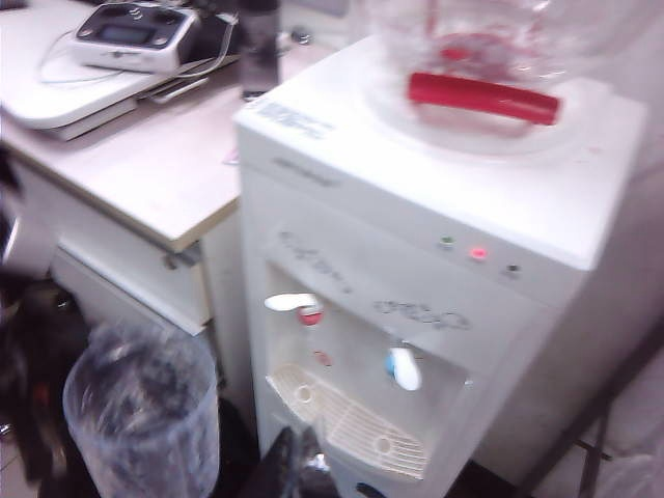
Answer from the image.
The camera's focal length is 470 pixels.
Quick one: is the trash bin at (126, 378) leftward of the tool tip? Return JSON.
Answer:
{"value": true}
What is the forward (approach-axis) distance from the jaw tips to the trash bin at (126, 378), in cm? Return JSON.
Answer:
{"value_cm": 12.6}
